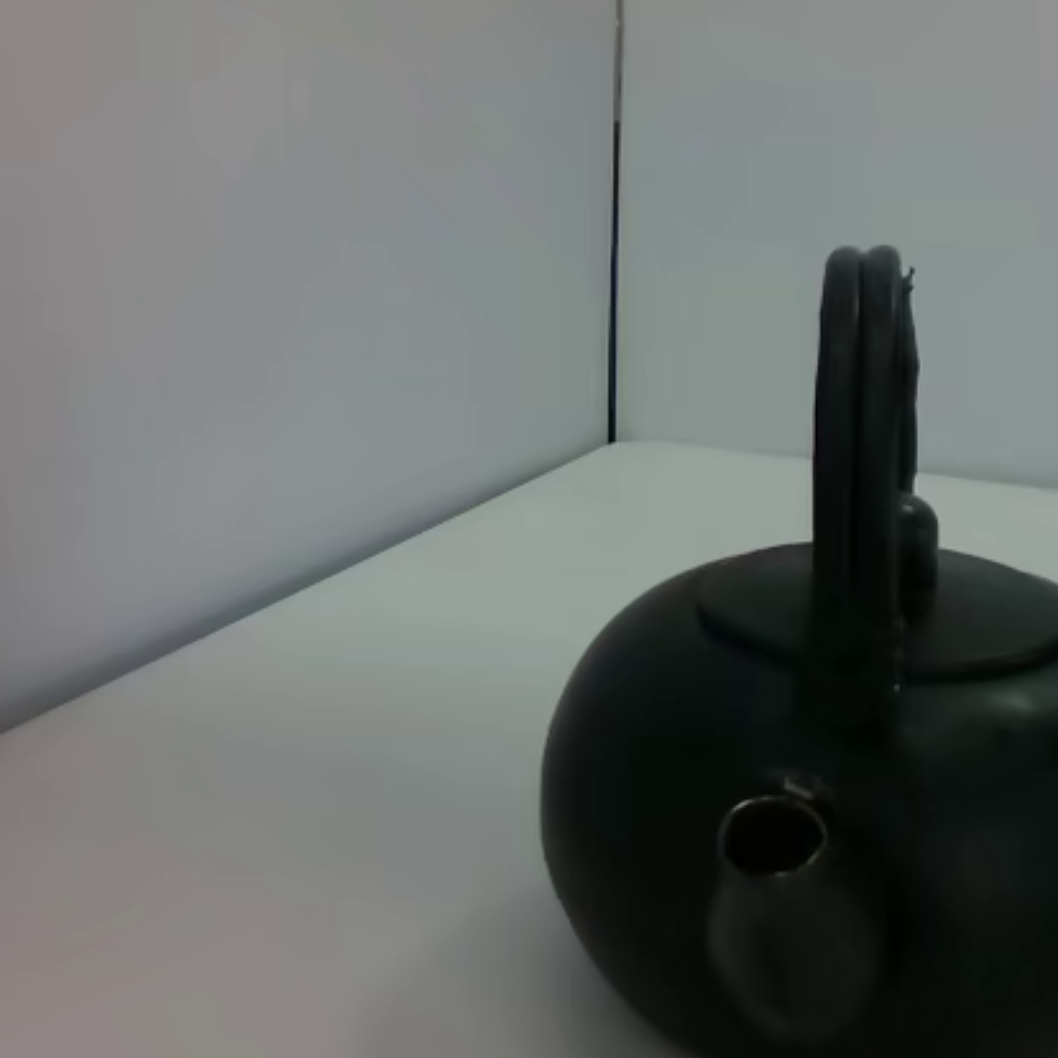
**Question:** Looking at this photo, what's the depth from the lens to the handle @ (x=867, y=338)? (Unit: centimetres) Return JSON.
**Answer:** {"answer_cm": 26.7}

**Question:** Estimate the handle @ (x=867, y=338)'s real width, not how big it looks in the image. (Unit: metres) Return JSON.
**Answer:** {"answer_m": 0.016}

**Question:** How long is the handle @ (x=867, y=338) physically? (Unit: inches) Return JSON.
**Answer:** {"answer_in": 3.3}

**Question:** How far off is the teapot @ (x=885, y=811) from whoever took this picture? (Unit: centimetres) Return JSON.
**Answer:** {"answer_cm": 26.5}

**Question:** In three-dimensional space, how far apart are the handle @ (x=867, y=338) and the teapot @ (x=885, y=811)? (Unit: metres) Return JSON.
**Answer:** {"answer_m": 0.081}

